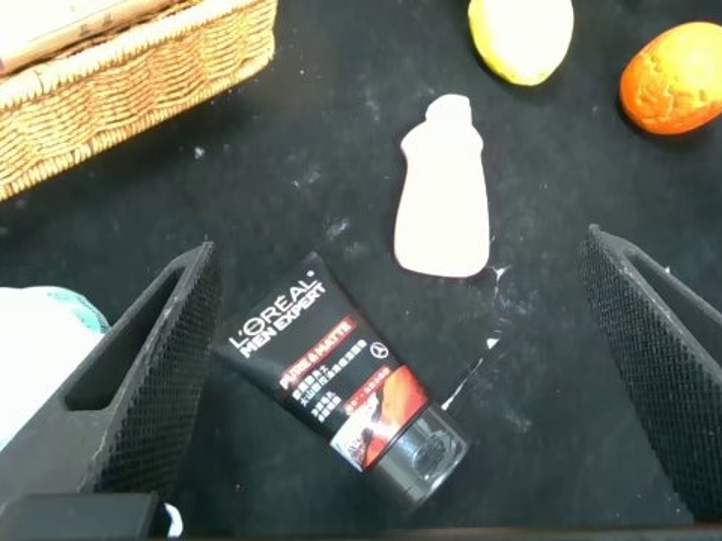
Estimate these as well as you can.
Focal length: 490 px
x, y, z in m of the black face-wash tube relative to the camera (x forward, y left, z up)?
(0.236, 0.027, -0.038)
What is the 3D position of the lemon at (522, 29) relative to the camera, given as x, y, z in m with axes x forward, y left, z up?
(0.315, -0.105, 0.156)
